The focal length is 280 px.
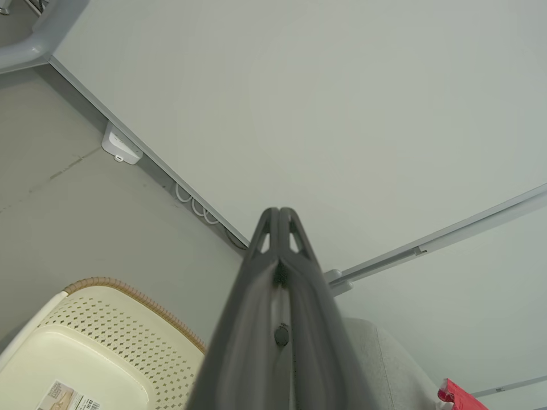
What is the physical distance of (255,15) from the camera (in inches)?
20.29

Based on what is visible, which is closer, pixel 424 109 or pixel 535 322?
pixel 424 109

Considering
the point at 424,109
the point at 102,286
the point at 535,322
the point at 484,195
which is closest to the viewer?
the point at 102,286

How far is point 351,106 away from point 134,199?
1.835 feet

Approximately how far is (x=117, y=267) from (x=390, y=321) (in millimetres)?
968

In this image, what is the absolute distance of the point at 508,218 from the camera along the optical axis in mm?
743

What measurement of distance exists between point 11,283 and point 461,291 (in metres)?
1.179

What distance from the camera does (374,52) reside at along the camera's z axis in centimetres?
53.5

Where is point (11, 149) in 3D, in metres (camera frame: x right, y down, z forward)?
(-0.487, -0.103, 0.517)

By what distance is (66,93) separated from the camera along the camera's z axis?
0.678m

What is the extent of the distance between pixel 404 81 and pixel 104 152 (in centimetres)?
70.8

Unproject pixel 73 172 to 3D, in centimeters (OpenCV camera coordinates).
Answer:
(-42.4, -7.0, 59.8)

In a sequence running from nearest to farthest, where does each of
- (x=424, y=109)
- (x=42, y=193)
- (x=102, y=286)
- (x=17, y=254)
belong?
(x=102, y=286) < (x=17, y=254) < (x=42, y=193) < (x=424, y=109)

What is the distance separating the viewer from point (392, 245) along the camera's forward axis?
835mm

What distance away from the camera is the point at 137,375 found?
1.629 feet

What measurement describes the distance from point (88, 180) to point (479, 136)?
887mm

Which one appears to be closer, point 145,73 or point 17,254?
point 17,254

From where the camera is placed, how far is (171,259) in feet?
2.315

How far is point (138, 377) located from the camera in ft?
1.633

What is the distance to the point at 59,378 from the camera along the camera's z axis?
0.417 m

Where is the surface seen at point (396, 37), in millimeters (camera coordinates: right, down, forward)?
(237, -325, 514)

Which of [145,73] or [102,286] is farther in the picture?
[145,73]

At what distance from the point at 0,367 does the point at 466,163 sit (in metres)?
0.868
